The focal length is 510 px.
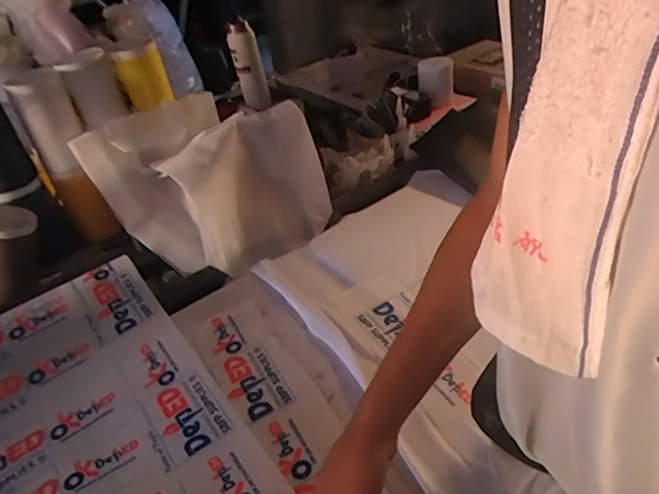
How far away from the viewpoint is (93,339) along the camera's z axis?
801 mm

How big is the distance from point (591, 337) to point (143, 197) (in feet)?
3.068

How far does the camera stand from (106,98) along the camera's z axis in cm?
106.2

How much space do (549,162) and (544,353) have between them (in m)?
0.121

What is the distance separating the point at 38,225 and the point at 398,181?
721mm

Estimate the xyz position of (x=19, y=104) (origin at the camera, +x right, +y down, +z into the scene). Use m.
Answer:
(-0.557, -0.256, 0.924)

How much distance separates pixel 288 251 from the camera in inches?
39.01

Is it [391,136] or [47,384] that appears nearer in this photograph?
[47,384]

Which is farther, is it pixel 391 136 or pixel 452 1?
pixel 452 1

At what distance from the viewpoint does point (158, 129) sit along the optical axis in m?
1.027

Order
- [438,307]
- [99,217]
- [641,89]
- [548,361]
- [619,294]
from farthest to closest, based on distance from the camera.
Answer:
[99,217]
[438,307]
[548,361]
[619,294]
[641,89]

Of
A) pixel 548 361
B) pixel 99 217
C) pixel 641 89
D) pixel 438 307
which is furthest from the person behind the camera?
pixel 99 217

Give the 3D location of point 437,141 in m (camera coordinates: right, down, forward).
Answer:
(0.241, -0.234, 1.133)

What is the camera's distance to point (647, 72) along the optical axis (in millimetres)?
195

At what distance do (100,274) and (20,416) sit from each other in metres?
0.270

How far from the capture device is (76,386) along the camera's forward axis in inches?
29.49

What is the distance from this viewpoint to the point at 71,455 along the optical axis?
0.660 m

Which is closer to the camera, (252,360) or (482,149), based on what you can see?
(252,360)

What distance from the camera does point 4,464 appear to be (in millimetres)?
672

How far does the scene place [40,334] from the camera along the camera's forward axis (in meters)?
0.810

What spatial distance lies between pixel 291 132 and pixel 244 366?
485 millimetres

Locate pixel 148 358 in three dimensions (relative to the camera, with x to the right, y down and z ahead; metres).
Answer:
(-0.275, 0.169, 0.765)

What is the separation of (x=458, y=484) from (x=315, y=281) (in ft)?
1.354
